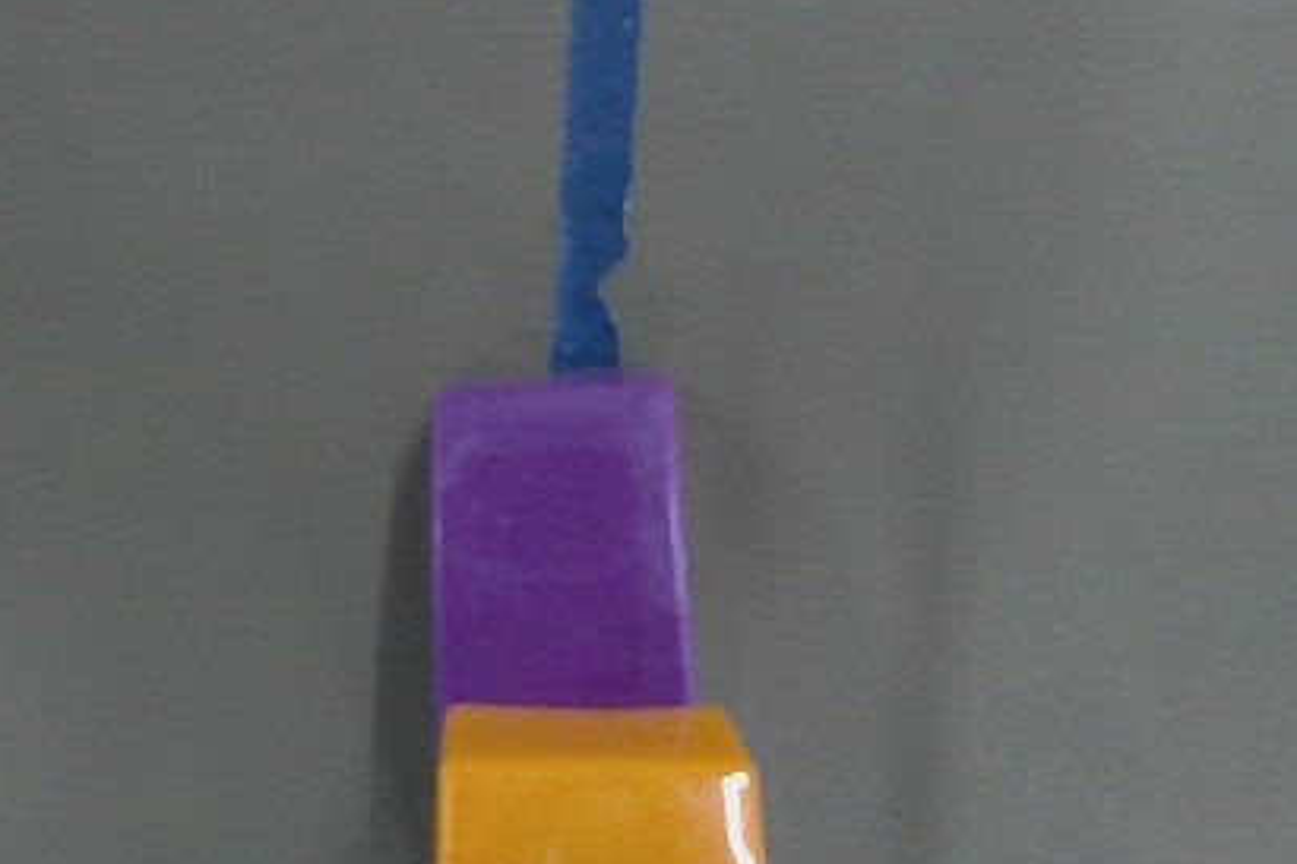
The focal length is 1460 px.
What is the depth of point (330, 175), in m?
0.208
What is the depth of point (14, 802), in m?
0.218
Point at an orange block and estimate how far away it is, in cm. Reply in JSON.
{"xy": [602, 849], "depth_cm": 14.0}
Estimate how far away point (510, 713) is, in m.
0.157
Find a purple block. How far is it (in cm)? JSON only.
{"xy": [552, 476], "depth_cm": 19.0}
